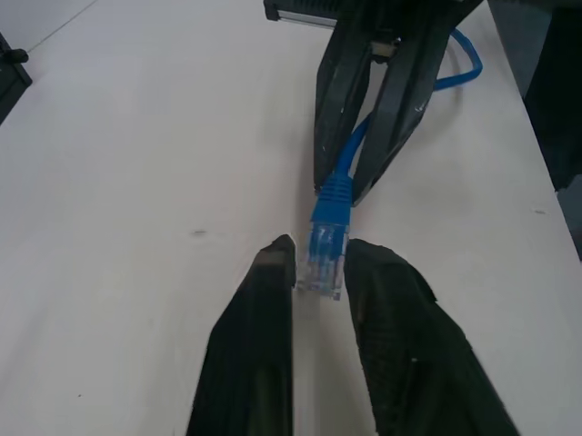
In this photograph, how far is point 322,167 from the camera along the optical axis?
0.379 feet

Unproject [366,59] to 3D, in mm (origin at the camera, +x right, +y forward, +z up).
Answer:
(24, 114, 51)

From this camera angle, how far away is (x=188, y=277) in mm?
154

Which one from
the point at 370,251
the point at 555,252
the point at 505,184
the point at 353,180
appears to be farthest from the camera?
the point at 505,184

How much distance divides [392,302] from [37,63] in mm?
350

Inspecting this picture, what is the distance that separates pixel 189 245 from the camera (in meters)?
0.164

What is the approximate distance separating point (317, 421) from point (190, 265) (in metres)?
0.081

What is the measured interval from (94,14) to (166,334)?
352mm

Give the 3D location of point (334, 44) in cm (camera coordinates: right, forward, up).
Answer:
(1.4, 11.7, 5.8)

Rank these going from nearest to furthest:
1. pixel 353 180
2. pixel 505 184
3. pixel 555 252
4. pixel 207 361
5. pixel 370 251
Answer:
1. pixel 207 361
2. pixel 370 251
3. pixel 353 180
4. pixel 555 252
5. pixel 505 184

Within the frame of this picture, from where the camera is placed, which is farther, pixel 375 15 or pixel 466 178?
pixel 466 178

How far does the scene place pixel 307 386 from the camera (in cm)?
12.0

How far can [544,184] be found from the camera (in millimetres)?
177

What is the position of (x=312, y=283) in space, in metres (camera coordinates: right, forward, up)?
(0.006, 0.109, -0.019)

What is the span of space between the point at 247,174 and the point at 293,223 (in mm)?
42

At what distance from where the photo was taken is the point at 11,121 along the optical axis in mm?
243

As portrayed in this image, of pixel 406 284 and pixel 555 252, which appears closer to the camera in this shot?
pixel 406 284

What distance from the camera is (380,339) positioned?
0.229 feet

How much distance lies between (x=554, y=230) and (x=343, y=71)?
0.125m

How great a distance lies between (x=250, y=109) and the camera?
0.227 m

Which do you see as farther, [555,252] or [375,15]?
[555,252]

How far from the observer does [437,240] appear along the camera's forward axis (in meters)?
0.157

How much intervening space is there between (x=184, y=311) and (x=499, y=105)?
0.698 ft
